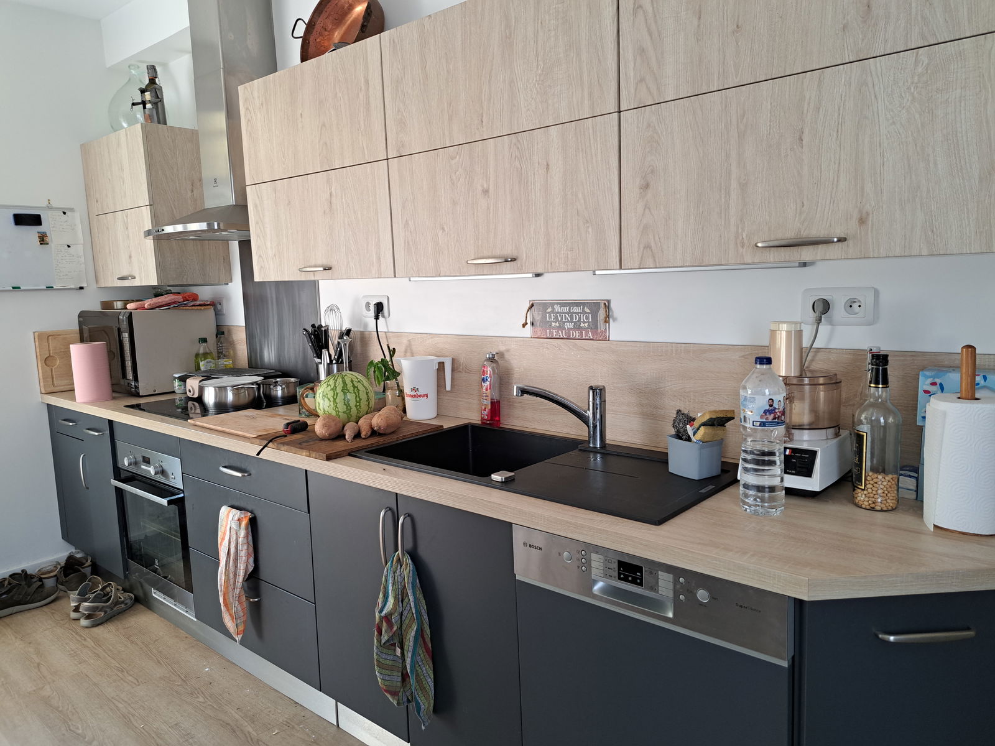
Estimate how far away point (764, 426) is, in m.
1.409
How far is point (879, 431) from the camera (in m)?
1.421
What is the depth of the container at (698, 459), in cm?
173.7
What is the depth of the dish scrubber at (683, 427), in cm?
177.2
